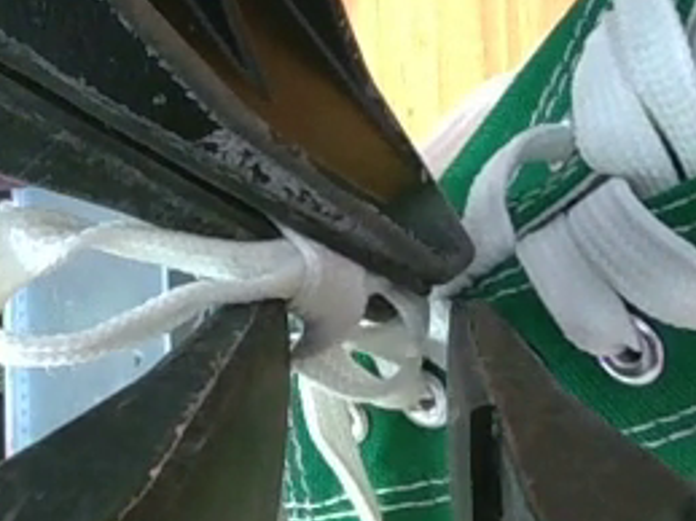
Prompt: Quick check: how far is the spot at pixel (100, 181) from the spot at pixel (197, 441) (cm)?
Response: ~4.0 cm

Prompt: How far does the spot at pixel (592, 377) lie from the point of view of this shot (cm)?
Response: ~14.8 cm

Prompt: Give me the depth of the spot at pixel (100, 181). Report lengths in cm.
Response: ~12.8 cm

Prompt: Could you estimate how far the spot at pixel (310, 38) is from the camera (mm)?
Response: ~151 mm

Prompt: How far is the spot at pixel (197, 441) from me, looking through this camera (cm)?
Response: ~9.8 cm

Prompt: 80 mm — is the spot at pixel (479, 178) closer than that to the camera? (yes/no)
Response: No

